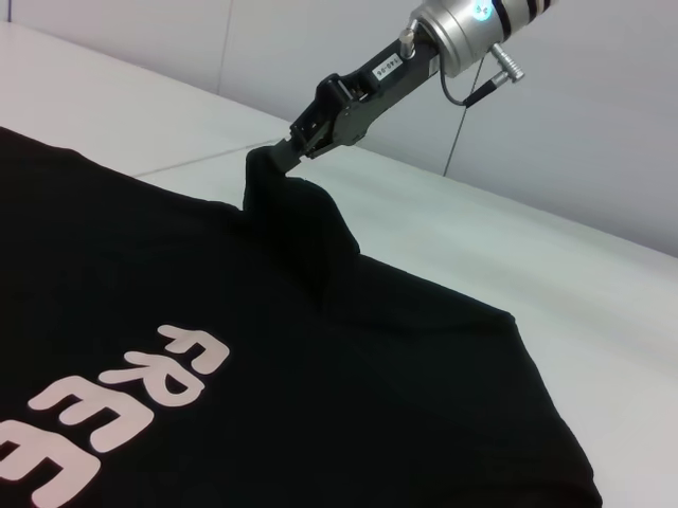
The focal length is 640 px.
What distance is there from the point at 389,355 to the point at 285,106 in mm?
599

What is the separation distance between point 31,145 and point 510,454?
487 mm

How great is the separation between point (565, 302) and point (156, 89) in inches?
23.93

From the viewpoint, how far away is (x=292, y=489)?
290mm

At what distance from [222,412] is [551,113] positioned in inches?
24.99

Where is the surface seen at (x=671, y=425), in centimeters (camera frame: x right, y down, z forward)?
(22.0, 10.9, 42.3)

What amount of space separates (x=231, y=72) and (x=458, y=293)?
57.5 cm

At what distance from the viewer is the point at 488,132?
33.05 inches

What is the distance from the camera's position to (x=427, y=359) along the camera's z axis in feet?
1.368

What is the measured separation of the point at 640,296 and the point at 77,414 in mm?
531

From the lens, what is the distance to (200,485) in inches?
11.03

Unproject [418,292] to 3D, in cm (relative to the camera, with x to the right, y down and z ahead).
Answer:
(6.7, 2.6, 49.6)

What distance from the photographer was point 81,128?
26.35 inches

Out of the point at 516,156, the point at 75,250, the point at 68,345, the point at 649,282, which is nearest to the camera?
the point at 68,345

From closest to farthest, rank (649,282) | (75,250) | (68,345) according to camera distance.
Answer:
(68,345)
(75,250)
(649,282)

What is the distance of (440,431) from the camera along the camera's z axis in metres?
0.351

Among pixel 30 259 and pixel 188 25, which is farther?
pixel 188 25

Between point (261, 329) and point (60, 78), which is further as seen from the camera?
point (60, 78)

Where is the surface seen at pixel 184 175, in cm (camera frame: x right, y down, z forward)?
(-14.2, -8.1, 62.8)

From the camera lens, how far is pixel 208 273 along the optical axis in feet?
1.476

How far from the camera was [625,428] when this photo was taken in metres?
0.407

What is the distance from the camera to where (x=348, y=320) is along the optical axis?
1.438 feet

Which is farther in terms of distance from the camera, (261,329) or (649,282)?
(649,282)
